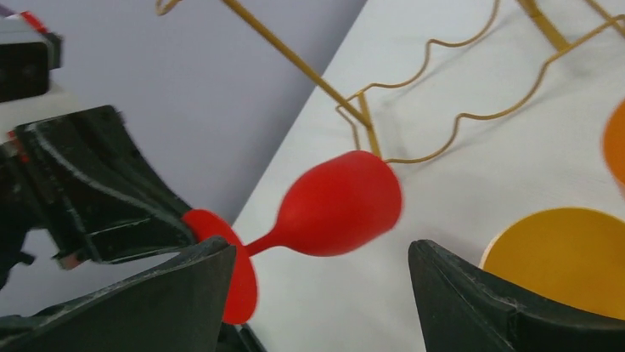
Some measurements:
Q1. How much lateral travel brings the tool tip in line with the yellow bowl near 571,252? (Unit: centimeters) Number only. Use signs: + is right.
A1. +14.7

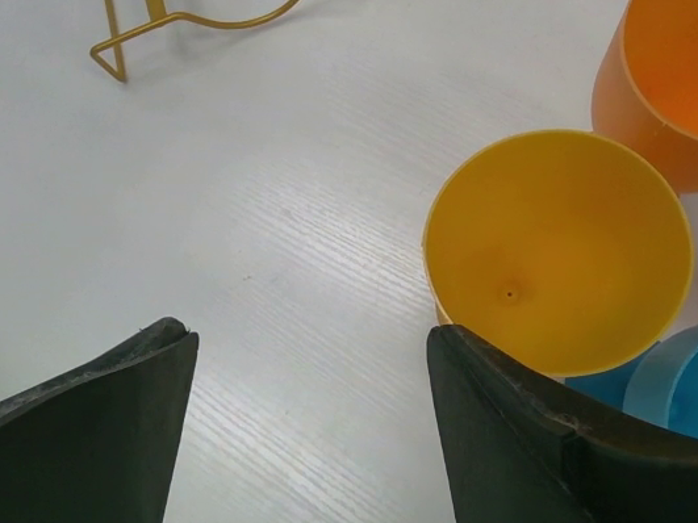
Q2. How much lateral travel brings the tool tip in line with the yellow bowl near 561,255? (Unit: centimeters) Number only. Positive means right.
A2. +10.2

